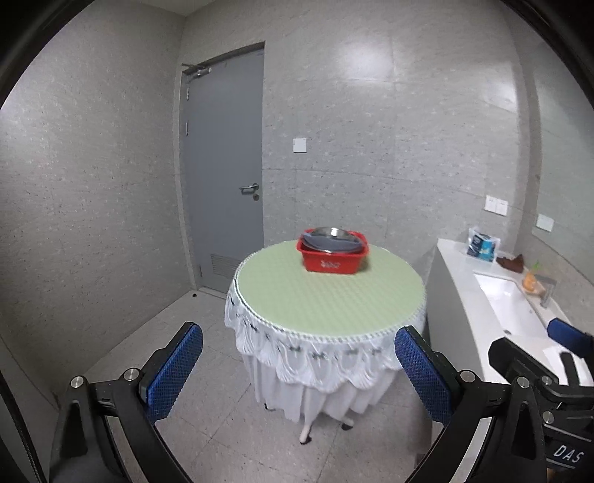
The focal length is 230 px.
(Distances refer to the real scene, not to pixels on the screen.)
Next, the distance between point 364,208 and point 482,337. Tell me briefly.

Roughly 97 cm in a straight line.

Given point 183,206 and point 375,113, return the one closer to the camera. Answer in a sentence.

That's point 375,113.

How much distance separates the camera from point 364,208? Answer in a sentence.

That's 130 cm.

Who is nearer to the camera, point 482,337 or point 216,291? Tell me briefly.

point 482,337

Estimate the distance between the camera and point 202,211. Answer in a sentence.

It's about 186 cm away.

